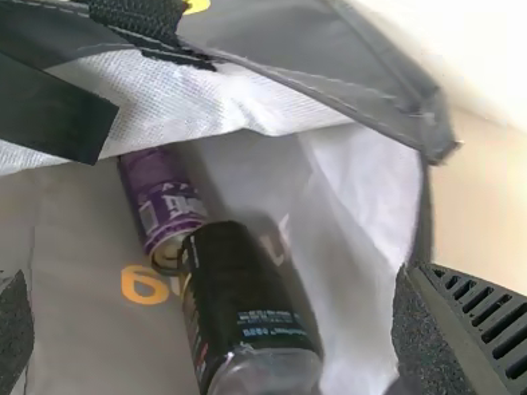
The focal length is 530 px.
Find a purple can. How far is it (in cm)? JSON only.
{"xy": [161, 201], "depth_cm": 40.5}
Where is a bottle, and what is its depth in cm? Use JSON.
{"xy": [251, 320], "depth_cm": 30.6}
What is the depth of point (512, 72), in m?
0.373
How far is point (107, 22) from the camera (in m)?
0.159
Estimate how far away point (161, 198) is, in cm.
40.6
